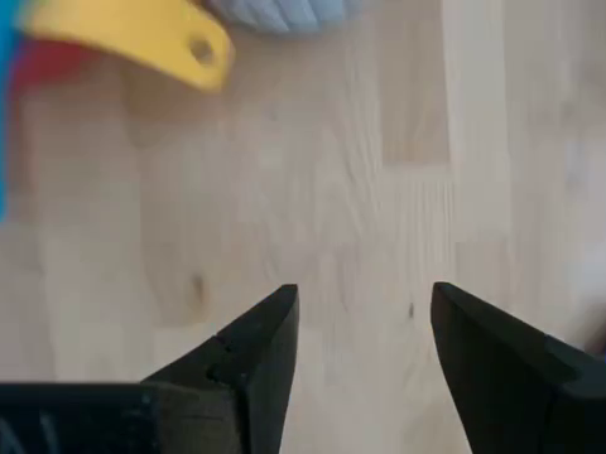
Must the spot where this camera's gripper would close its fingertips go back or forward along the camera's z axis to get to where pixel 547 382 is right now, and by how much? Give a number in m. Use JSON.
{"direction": "back", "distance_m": 0.052}

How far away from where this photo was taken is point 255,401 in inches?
2.57

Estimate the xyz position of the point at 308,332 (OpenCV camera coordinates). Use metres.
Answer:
(0.003, 0.062, 0.239)

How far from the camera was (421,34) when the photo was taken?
9.77 inches

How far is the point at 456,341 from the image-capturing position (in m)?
0.087

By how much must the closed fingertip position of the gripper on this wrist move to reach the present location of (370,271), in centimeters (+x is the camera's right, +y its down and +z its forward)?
(2.5, 0.8, 13.8)

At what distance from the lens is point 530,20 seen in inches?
10.53

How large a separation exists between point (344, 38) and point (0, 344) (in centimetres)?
24.0

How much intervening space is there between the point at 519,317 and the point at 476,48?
18.4 cm

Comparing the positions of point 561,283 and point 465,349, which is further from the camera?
point 561,283

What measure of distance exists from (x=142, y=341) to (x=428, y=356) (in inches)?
6.78

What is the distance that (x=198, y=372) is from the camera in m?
0.061

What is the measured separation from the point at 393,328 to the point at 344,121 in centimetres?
13.0

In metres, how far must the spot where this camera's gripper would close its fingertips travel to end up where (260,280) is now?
0.129

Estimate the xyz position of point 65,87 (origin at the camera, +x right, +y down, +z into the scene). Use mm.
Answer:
(-116, -68, 203)

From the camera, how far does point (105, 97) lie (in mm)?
208

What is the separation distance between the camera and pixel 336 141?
23.8cm

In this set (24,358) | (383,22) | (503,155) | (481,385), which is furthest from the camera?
(503,155)

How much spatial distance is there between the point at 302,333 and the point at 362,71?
0.520ft

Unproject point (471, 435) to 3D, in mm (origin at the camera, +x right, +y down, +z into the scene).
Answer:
(35, 43, 82)

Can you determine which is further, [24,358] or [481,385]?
[24,358]

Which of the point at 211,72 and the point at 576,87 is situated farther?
the point at 576,87

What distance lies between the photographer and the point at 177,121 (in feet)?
0.709

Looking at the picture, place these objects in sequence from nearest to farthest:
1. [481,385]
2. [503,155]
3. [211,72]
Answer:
[481,385]
[211,72]
[503,155]

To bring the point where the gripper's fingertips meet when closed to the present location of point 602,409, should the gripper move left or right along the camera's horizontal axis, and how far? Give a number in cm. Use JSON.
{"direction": "right", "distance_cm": 2.0}

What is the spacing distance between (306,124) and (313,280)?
3.55 inches

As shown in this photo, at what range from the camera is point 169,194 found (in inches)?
8.53
